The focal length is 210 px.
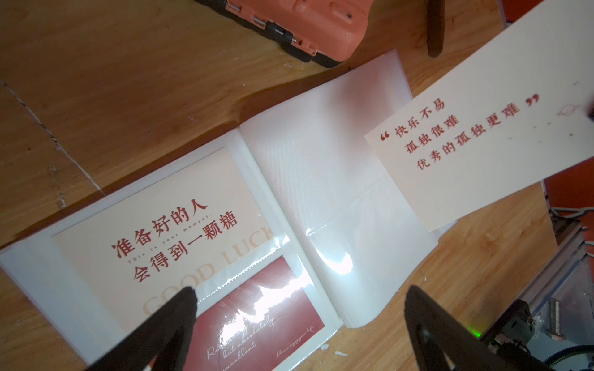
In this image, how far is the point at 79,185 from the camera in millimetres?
167

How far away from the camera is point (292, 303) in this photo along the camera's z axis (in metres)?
0.218

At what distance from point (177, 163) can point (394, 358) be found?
1.126ft

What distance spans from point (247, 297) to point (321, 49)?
232mm

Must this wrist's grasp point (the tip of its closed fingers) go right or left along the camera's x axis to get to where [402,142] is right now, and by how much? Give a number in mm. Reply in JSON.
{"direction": "right", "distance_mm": 87}

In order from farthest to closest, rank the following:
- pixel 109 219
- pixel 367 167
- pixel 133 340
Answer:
pixel 367 167, pixel 109 219, pixel 133 340

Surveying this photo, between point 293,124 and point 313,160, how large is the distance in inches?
1.57

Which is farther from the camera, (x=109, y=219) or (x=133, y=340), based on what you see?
(x=109, y=219)

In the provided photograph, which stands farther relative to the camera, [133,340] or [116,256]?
[116,256]

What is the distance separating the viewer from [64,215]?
6.49 inches

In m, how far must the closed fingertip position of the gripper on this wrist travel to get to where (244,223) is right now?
0.117

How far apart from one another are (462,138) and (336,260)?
156 millimetres

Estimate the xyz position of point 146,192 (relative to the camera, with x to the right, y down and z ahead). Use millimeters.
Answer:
(-129, 10, 175)

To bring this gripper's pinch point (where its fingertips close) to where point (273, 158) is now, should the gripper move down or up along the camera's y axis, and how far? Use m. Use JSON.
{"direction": "up", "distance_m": 0.069}

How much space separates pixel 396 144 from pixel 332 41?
0.330ft

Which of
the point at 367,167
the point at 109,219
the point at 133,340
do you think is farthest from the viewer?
the point at 367,167

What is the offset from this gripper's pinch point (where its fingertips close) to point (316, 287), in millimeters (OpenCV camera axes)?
(18, 59, 129)

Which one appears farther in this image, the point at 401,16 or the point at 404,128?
the point at 401,16

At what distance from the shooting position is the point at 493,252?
0.329 m

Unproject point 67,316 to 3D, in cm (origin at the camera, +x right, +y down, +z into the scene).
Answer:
(-18.6, 10.3, 16.7)

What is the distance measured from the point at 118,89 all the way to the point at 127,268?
0.460ft

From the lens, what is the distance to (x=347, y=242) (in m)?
0.229

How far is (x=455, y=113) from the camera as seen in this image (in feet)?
0.499

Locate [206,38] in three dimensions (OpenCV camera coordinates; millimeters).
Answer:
(-86, -121, 191)

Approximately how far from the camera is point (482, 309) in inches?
12.86

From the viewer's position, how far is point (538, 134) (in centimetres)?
13.1

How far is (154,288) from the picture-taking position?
180 mm
